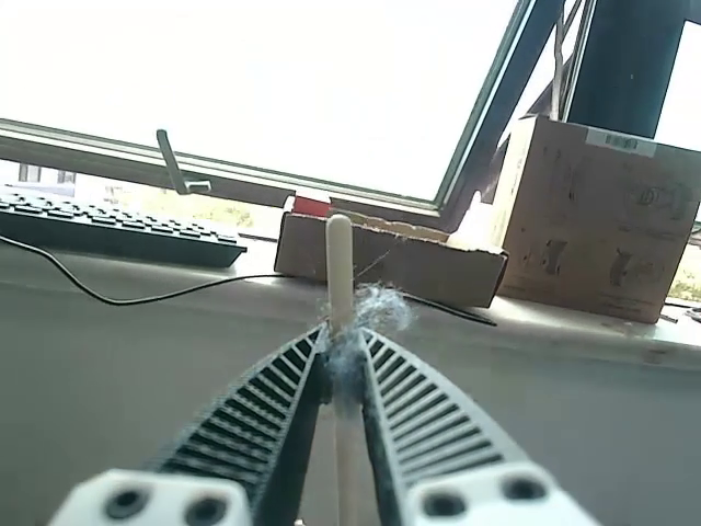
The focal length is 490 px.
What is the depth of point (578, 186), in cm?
46.9
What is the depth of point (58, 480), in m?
0.394
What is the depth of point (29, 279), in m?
0.341
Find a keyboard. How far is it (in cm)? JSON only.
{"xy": [49, 221], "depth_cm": 33.9}
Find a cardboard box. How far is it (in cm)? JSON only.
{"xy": [597, 205], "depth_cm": 47.2}
